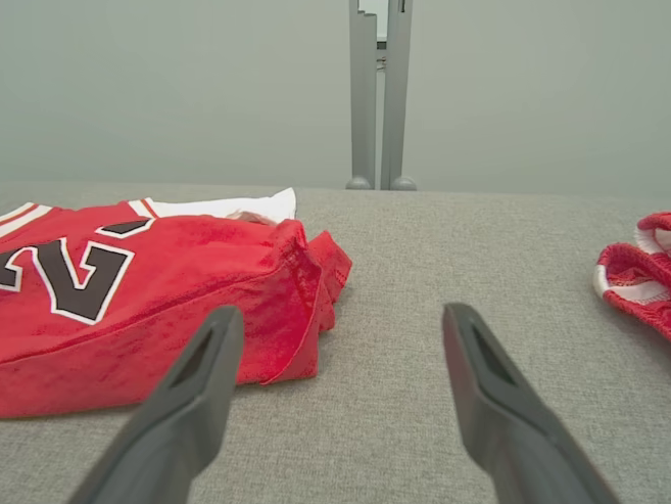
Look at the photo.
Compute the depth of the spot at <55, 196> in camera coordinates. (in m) Maybe 0.460 meters.
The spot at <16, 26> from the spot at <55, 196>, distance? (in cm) That's roughly 43.8 centimeters.
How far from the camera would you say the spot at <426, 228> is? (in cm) Estimated at 38.9 centimeters.
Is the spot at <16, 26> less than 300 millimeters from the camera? no
